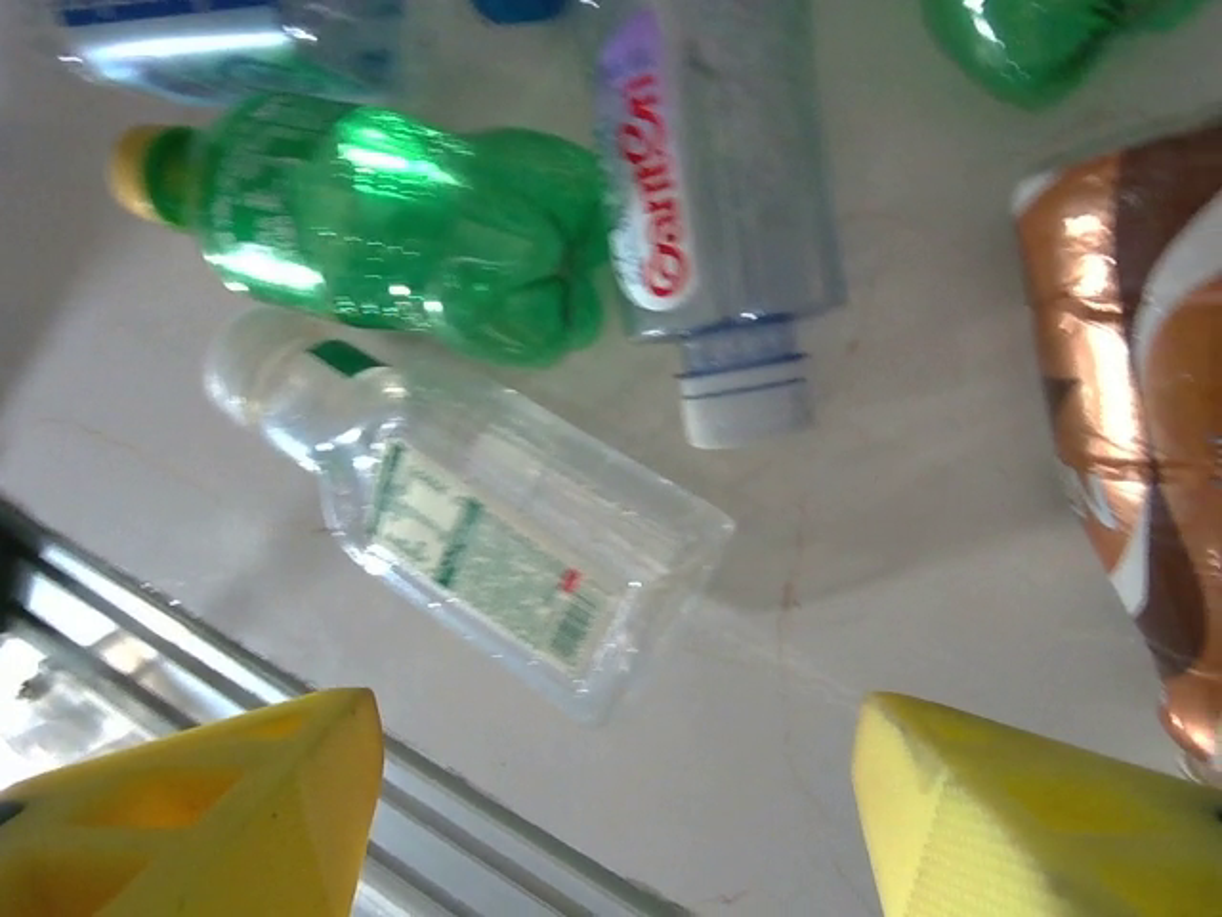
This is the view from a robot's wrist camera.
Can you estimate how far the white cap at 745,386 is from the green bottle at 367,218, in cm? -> 10.4 centimeters.
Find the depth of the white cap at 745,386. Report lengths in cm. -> 17.5 centimeters.
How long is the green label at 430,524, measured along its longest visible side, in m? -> 0.071 meters.
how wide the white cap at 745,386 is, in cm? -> 3.0 centimeters.
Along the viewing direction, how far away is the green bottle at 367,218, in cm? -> 18.9 centimeters.
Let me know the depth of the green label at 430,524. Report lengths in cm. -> 19.1 centimeters.
